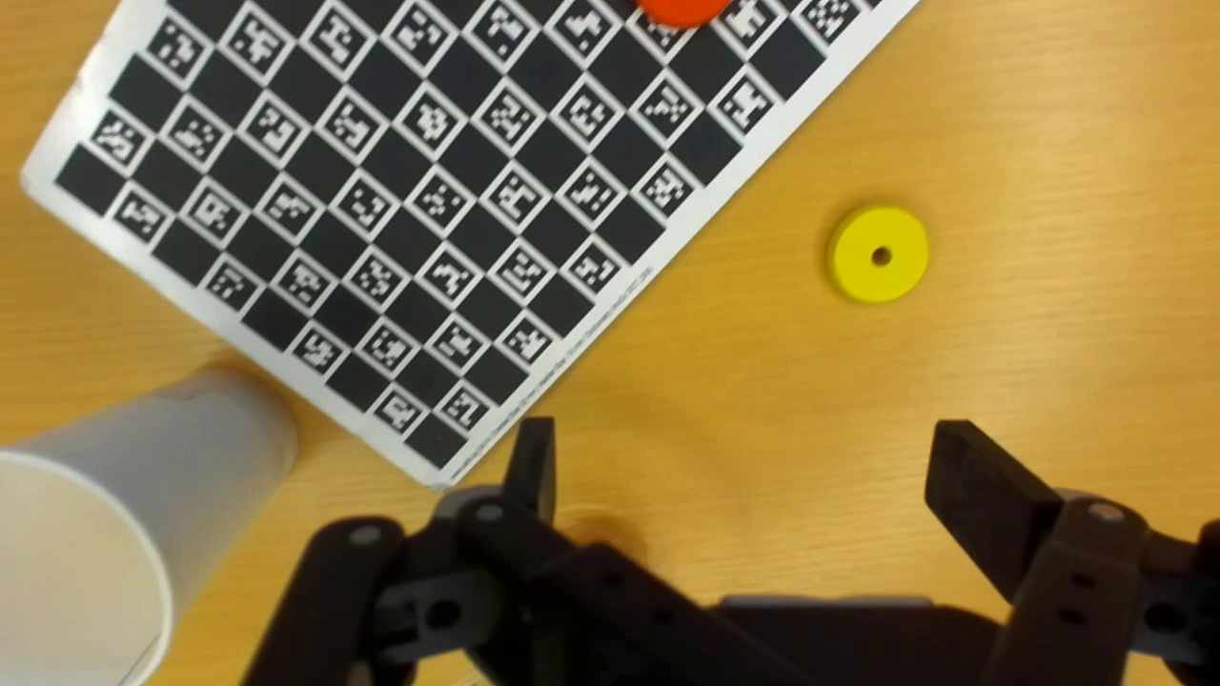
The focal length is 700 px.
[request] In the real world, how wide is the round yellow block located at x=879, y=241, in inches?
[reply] 1.4 inches
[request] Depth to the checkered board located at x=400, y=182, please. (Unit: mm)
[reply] 259 millimetres
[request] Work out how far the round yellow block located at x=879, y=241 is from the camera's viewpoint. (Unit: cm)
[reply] 26.0 centimetres
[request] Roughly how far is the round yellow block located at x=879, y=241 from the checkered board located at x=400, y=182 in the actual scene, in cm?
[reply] 17.9 centimetres
